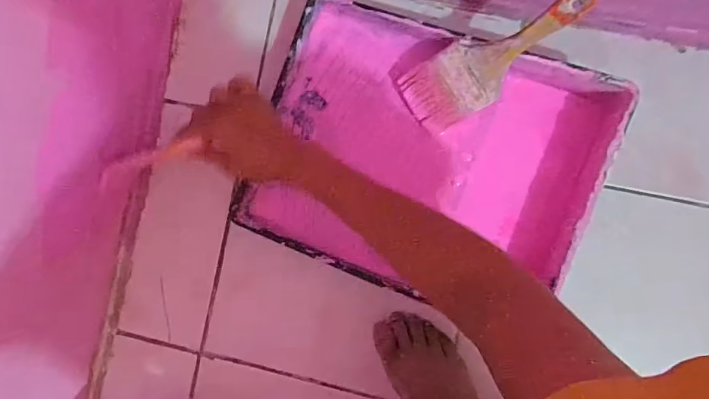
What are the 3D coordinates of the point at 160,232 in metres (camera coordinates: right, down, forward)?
(-0.245, 0.041, 0.566)

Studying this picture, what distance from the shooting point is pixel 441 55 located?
48.0 cm

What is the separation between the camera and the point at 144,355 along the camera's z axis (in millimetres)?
571

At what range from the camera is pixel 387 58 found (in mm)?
514

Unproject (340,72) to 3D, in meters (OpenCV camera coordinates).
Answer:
(-0.016, -0.147, 0.525)

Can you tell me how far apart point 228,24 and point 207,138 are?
0.554ft

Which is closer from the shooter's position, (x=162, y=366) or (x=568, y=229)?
(x=568, y=229)

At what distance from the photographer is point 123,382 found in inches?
22.57

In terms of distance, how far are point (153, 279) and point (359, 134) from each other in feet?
1.040

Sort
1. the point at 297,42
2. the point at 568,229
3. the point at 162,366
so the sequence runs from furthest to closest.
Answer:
1. the point at 162,366
2. the point at 297,42
3. the point at 568,229

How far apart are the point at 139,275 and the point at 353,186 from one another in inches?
12.08

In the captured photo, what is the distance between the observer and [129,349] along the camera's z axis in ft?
1.872

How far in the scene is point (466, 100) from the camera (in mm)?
487

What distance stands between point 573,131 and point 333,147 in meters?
0.254

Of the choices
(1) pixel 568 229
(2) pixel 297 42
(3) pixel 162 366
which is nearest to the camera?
(1) pixel 568 229

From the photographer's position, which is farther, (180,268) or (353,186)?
(180,268)

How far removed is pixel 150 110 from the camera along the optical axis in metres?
0.543

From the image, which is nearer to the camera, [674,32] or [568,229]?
[568,229]

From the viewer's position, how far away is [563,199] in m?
0.479

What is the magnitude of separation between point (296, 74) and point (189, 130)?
13.7cm

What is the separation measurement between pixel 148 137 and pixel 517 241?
0.447 m

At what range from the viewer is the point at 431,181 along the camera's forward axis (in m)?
0.520

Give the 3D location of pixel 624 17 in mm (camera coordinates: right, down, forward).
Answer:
(314, -212, 545)
